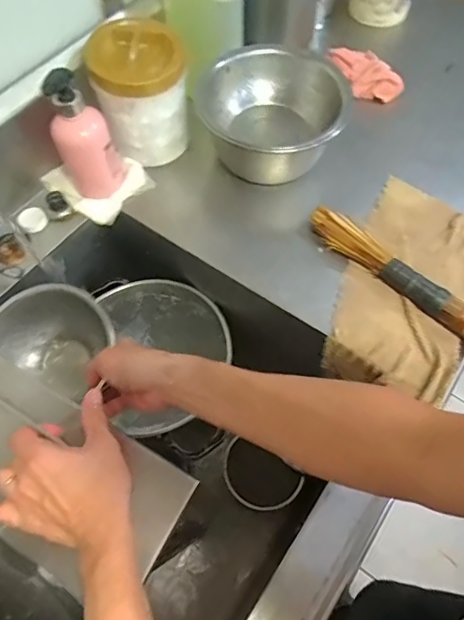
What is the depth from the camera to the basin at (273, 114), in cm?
74.7
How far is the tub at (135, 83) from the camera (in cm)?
73.5
